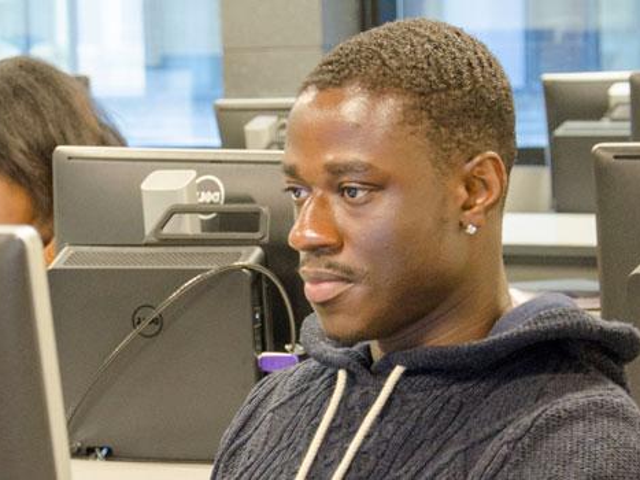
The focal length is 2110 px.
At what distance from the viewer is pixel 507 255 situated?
17.4 feet

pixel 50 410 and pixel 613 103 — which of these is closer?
pixel 50 410

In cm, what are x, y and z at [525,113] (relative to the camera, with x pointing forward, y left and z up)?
(818, -80, 49)

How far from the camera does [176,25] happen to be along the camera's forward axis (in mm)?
8771

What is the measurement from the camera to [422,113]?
155 cm

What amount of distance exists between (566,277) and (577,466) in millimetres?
3995

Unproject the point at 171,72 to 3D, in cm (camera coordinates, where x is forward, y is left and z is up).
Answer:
(881, 62, 70)

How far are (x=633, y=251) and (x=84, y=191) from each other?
82 cm

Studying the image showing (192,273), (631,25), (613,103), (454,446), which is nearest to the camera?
(454,446)

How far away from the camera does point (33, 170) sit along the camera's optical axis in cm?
367

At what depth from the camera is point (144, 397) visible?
288 centimetres

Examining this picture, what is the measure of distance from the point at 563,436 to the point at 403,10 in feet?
23.5

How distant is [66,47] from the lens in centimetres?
892

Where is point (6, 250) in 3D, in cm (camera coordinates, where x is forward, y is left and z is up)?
(172, 26, -1)

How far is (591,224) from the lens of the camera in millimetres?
5479

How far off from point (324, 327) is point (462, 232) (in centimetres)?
13

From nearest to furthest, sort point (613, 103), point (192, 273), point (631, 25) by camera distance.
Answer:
point (192, 273)
point (613, 103)
point (631, 25)

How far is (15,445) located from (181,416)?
44.1 inches

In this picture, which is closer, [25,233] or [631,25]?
[25,233]

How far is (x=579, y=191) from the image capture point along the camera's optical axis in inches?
205

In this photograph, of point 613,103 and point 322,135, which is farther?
point 613,103

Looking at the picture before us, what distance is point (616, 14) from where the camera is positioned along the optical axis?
26.0 ft

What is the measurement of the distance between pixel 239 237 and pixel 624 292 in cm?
54
